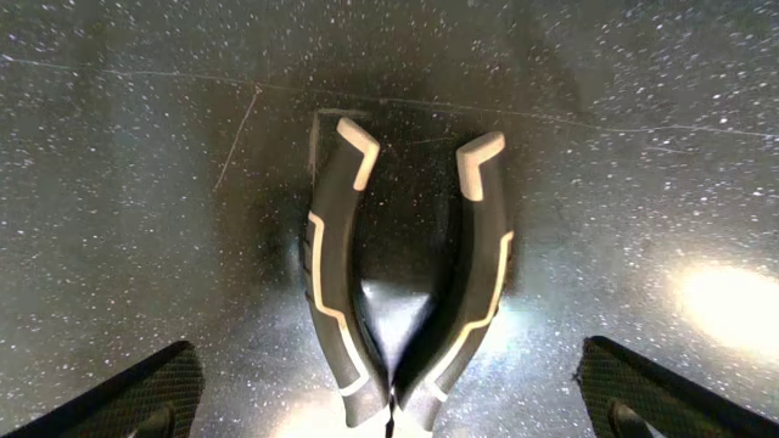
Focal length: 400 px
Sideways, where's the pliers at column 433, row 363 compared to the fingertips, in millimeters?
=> Probably 14 millimeters to the right.
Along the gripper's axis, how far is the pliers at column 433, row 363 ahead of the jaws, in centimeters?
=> The pliers at column 433, row 363 is 1.5 centimeters ahead.
